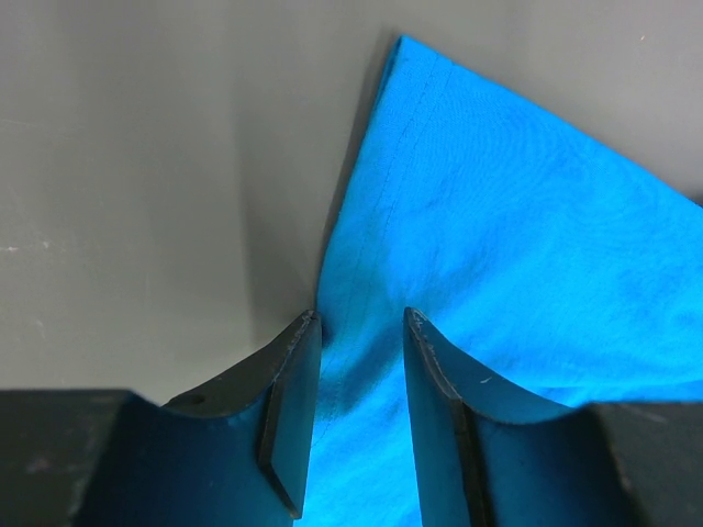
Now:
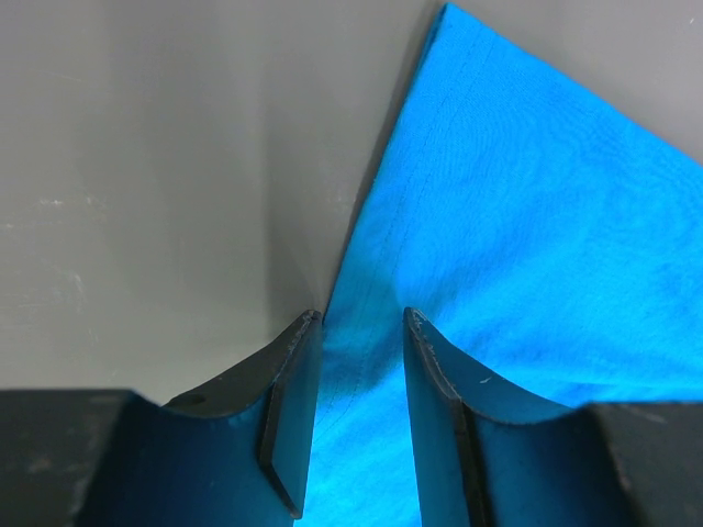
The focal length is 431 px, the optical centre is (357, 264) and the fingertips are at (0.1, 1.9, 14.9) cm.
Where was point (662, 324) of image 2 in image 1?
[626, 326]
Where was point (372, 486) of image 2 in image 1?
[354, 501]
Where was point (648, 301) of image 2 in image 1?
[612, 305]
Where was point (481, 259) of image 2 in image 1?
[452, 278]
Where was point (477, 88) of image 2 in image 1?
[437, 116]
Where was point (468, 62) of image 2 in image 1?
[426, 91]
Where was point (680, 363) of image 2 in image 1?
[644, 362]
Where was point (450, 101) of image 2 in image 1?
[410, 131]
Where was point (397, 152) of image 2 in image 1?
[359, 184]
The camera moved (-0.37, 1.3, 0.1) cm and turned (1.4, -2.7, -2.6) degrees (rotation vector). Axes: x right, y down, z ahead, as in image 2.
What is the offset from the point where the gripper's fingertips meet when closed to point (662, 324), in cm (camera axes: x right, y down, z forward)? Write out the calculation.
Same point in image 1: (626, 326)
Lens distortion: small
Corrected for the turn = (626, 326) rotated by (-1.4, 2.7, 2.6) degrees = (653, 352)
Shift in y = 352 - 324 = 28 px
Pixels from centre = 352 - 264 = 88 px
Depth = (focal length * move down - pixels from centre * move ahead) / shift = (431 * 1.3 - 88 * 0.1) / 28 = (560.3 - 8.8) / 28 = 551.5 / 28 = 19.7 cm
Right of the camera ~ 14.2 cm
Down from the camera ~ 2.8 cm
From the fingertips = (right, down, depth) - fingertips = (14.2, 2.8, 19.7) - (0.1, 1.9, 14.9) = (14.1, 0.9, 4.8) cm
Between the fingers? no
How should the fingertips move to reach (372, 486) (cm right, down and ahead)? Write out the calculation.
Same point in image 1: (354, 501)
Lens distortion: small
Corrected for the turn = (354, 501) rotated by (-1.4, 2.7, 2.6) degrees = (363, 515)
Shift in y = 515 - 486 = 29 px
Pixels from centre = 515 - 264 = 251 px
Depth = (focal length * move down - pixels from centre * move ahead) / shift = (431 * 1.3 - 251 * 0.1) / 29 = (560.3 - 25.1) / 29 = 535.2 / 29 = 18.5 cm
Right of the camera = (x - centre x) * depth / focal length = (372 - 357) * 18.5 / 431 = 0.6 cm
Down from the camera = (y - centre y) * depth / focal length = (486 - 264) * 18.5 / 431 = 9.5 cm
From the fingertips = (right, down, depth) - fingertips = (0.6, 9.5, 18.5) - (0.1, 1.9, 14.9) = (0.5, 7.6, 3.6) cm
Between the fingers? no
